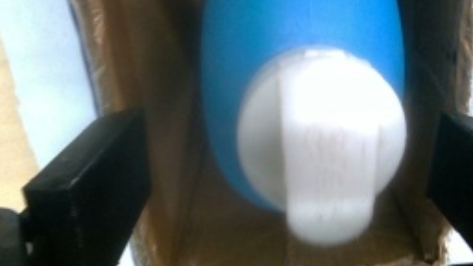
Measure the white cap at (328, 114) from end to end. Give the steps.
True span ≈ 2.8 cm
Edge pixels: (281, 210), (357, 58)
Span in the image = √((357 - 281)² + (210 - 58)²) = 170 px
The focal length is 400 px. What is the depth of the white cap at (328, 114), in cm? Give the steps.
Depth = focal length × true span / span in the image = 400 × 2.8 / 170 = 6.6 cm
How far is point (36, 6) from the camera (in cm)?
26.2
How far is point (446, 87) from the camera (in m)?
0.093
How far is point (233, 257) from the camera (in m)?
0.140
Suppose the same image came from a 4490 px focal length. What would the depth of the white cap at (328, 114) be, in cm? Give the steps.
Depth = focal length × true span / span in the image = 4490 × 2.8 / 170 = 74.0 cm
